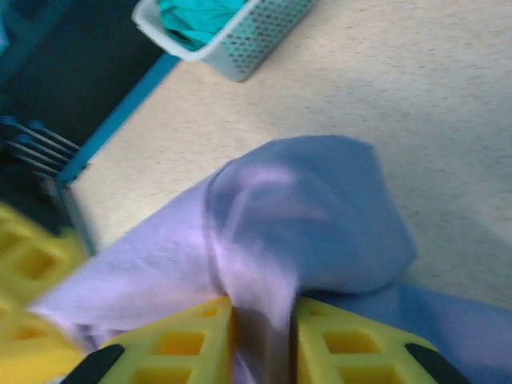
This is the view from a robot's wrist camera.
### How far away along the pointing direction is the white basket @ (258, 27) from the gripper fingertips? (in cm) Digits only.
42.6

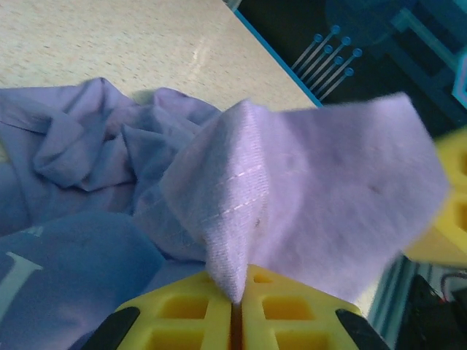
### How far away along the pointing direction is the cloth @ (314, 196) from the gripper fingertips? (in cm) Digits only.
1.7

